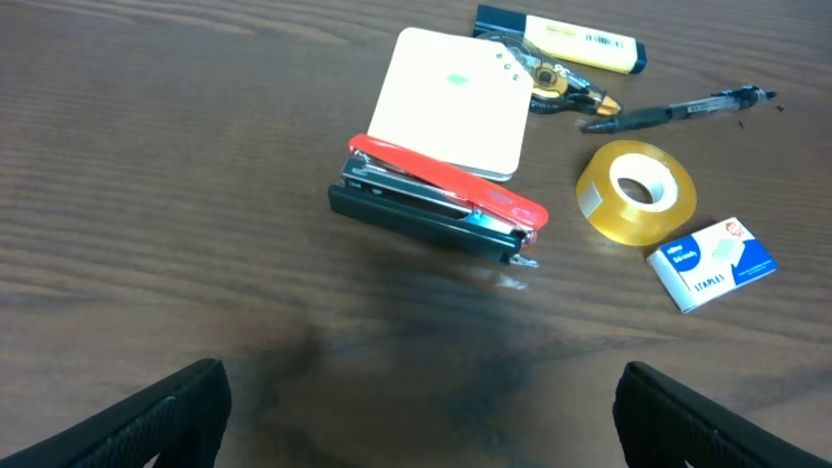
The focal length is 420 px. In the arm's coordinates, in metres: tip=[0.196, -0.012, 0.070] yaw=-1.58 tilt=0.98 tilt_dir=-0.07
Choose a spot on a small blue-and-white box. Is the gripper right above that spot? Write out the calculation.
Small blue-and-white box: pixel (706, 264)
Going straight down, the gripper lands at: (397, 423)
Error right in the picture ≈ 0.141 m
Error up in the picture ≈ 0.070 m
Picture right, in the arm's axes = (cos(yaw), sin(yaw)) = (cos(-1.58), sin(-1.58)) = (-0.009, -1.000)
Picture up, in the arm's axes = (-sin(yaw), cos(yaw)) = (1.000, -0.009)
Move = error right · picture right + error up · picture up = 0.141 · (-0.009, -1.000) + 0.070 · (1.000, -0.009) = (0.069, -0.142) m
New position = tip + move = (0.196, -0.012) + (0.069, -0.142) = (0.265, -0.154) m
Distance to move = √(0.069² + (-0.142)²) = 0.158 m
Lined up (within 0.02 m)? 0.158 ≥ 0.02, so no
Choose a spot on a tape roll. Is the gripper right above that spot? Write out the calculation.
Tape roll: pixel (637, 222)
Going straight down, the gripper lands at: (397, 423)
Error right in the picture ≈ 0.112 m
Error up in the picture ≈ 0.091 m
Picture right, in the arm's axes = (cos(yaw), sin(yaw)) = (cos(-1.58), sin(-1.58)) = (-0.009, -1.000)
Picture up, in the arm's axes = (-sin(yaw), cos(yaw)) = (1.000, -0.009)
Move = error right · picture right + error up · picture up = 0.112 · (-0.009, -1.000) + 0.091 · (1.000, -0.009) = (0.090, -0.113) m
New position = tip + move = (0.196, -0.012) + (0.090, -0.113) = (0.286, -0.125) m
Distance to move = √(0.090² + (-0.113)²) = 0.144 m
Lined up (within 0.02 m)? 0.144 ≥ 0.02, so no
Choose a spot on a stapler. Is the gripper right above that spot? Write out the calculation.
Stapler: pixel (403, 190)
Going straight down, the gripper lands at: (397, 423)
Error right in the picture ≈ -0.003 m
Error up in the picture ≈ 0.099 m
Picture right, in the arm's axes = (cos(yaw), sin(yaw)) = (cos(-1.58), sin(-1.58)) = (-0.009, -1.000)
Picture up, in the arm's axes = (-sin(yaw), cos(yaw)) = (1.000, -0.009)
Move = error right · picture right + error up · picture up = -0.003 · (-0.009, -1.000) + 0.099 · (1.000, -0.009) = (0.099, 0.002) m
New position = tip + move = (0.196, -0.012) + (0.099, 0.002) = (0.295, -0.010) m
Distance to move = √(0.099² + 0.002²) = 0.099 m
Lined up (within 0.02 m)? 0.099 ≥ 0.02, so no
